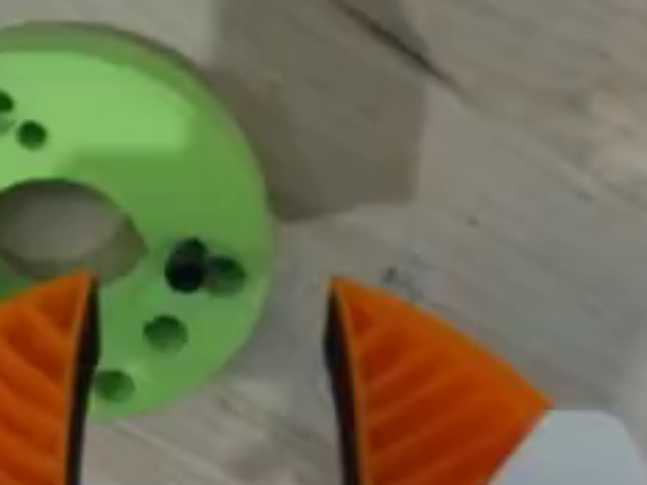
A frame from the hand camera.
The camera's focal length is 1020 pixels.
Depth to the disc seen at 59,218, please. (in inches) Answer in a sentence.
From the viewpoint of this photo, the disc seen at 59,218 is 8.7 inches away.
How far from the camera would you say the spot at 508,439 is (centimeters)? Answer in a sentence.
In this image, the depth of the spot at 508,439 is roughly 14.9 centimeters.
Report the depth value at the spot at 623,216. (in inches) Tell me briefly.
The spot at 623,216 is at a depth of 9.1 inches.
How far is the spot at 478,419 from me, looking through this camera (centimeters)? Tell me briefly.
The depth of the spot at 478,419 is 15.4 centimeters.
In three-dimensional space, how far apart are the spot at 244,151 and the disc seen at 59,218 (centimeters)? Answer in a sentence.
The actual distance between the spot at 244,151 and the disc seen at 59,218 is close to 4.7 centimeters.
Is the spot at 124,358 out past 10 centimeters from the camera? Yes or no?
Yes.
